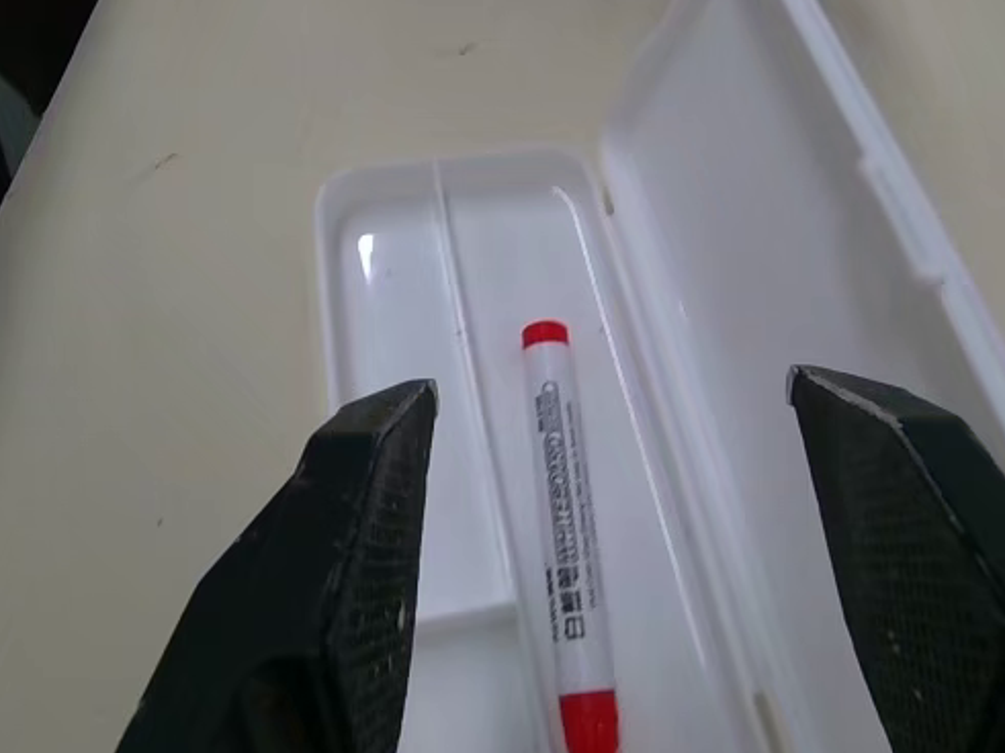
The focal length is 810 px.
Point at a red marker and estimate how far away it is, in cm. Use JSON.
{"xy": [574, 578], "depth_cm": 19.9}
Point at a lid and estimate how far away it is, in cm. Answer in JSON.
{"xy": [778, 234], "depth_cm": 18.0}
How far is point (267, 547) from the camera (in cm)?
6.7
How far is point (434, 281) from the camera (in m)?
0.25
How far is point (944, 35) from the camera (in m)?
0.32
